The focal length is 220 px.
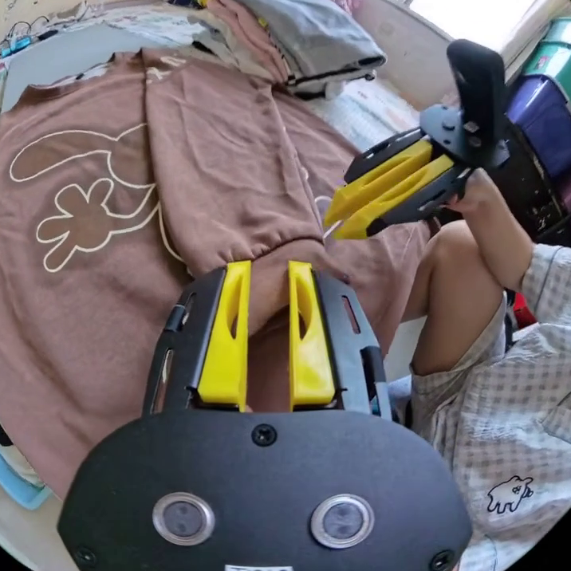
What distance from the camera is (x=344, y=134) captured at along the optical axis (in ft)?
1.38

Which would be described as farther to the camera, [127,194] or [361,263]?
[361,263]

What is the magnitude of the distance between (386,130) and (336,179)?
45.4 cm

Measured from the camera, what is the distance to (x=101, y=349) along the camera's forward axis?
0.437 ft

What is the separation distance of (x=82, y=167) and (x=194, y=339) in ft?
0.86

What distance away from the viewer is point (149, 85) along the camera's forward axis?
0.23 metres

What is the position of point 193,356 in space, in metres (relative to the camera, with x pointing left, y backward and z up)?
(0.031, -0.072, -0.025)

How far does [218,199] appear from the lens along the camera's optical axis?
0.687ft

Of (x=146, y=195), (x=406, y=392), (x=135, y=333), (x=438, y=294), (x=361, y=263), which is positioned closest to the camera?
(x=135, y=333)

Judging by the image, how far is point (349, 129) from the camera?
44.1cm

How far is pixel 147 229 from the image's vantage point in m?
0.18

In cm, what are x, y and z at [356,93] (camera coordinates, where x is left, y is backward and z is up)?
(-26.7, -57.8, 66.0)

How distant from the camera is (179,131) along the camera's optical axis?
0.709 ft

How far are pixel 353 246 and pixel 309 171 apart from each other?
125 mm

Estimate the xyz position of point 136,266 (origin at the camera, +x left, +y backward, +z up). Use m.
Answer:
(0.125, -0.163, 0.013)

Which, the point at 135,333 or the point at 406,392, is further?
the point at 406,392

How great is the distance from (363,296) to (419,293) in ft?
0.96

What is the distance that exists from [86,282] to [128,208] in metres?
0.08

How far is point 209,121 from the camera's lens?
0.24 meters

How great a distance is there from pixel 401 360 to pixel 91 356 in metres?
1.02

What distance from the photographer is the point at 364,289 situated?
0.24 m

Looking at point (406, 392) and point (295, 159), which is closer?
point (295, 159)

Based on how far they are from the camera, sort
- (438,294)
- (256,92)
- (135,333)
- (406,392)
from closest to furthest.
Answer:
(135,333), (256,92), (438,294), (406,392)
